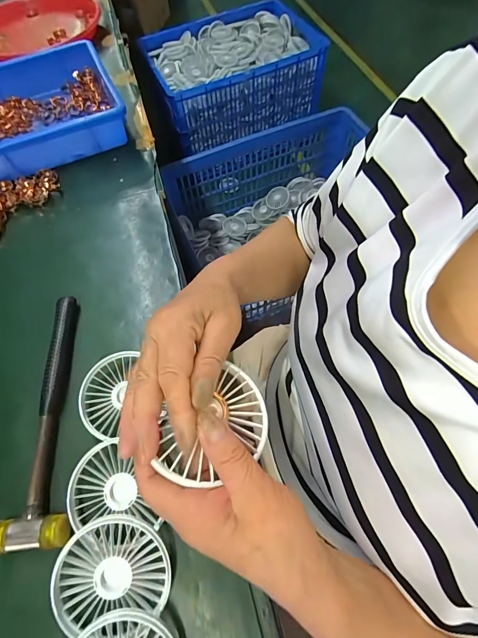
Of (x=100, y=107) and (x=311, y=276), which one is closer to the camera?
(x=311, y=276)

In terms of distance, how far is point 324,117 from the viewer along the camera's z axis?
3.476ft

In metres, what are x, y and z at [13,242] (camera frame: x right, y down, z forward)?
(-0.310, -0.107, 0.442)

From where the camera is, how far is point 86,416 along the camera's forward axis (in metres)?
0.33

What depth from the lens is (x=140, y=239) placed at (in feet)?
1.43

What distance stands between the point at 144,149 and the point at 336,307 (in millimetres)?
430

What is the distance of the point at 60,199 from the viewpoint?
0.47m

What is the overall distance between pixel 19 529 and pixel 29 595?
0.164ft

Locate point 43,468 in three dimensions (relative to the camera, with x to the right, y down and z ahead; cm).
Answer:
(-18.0, 13.6, 30.9)

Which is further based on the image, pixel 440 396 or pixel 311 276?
pixel 311 276

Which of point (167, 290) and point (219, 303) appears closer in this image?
point (219, 303)

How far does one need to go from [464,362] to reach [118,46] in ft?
2.79

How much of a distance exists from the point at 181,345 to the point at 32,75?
630 mm

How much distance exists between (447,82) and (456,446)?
0.21m

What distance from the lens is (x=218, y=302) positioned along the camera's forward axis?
9.75 inches

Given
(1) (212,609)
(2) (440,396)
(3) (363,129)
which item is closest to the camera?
(2) (440,396)

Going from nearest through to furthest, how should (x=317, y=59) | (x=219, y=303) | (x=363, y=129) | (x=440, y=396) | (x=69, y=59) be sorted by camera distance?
1. (x=440, y=396)
2. (x=219, y=303)
3. (x=69, y=59)
4. (x=363, y=129)
5. (x=317, y=59)

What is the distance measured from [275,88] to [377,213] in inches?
53.07

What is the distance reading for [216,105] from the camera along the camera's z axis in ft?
4.05

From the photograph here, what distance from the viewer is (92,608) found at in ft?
0.89

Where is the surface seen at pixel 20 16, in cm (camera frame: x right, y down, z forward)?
(-48.5, -67.1, 68.4)

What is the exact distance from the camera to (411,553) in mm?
219

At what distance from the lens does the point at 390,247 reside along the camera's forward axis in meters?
0.23
